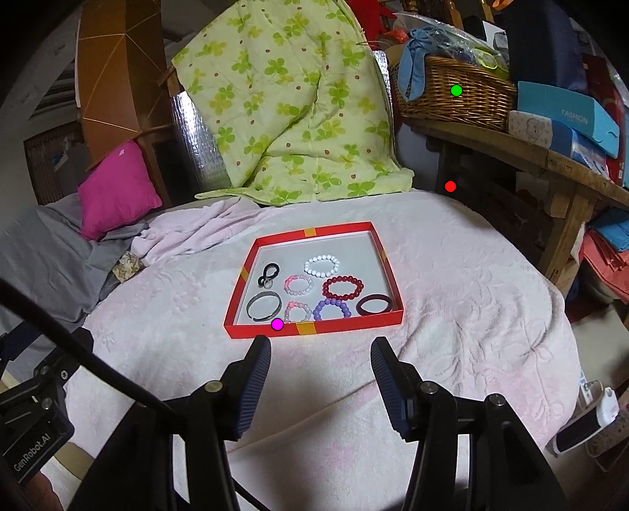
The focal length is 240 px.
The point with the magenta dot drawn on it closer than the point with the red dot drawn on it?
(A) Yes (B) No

(A)

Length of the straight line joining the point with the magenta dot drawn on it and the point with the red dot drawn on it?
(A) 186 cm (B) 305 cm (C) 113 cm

(C)

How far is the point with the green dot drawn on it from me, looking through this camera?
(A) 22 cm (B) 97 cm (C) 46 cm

(C)

